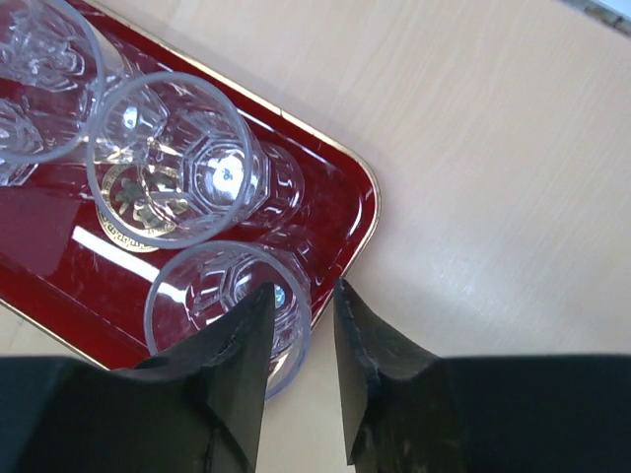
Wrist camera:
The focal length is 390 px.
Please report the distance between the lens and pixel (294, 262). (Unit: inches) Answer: I'd estimate 8.1in.
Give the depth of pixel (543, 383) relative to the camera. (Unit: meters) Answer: About 0.032m from the camera.
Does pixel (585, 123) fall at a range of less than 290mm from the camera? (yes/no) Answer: Yes.
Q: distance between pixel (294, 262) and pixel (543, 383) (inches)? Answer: Roughly 7.0in in a straight line.
